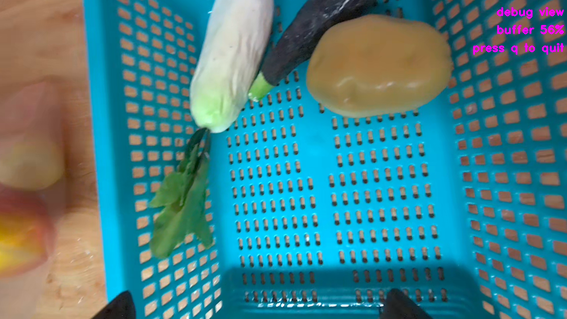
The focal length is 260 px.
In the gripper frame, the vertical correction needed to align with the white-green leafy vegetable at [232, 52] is 0.063 m up.
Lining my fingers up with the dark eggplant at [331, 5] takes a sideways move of 0.057 m to the right.
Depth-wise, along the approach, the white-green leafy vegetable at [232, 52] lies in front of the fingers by 0.154 m.
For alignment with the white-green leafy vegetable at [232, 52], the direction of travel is left.
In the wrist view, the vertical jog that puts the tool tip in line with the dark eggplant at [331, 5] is 0.094 m up.
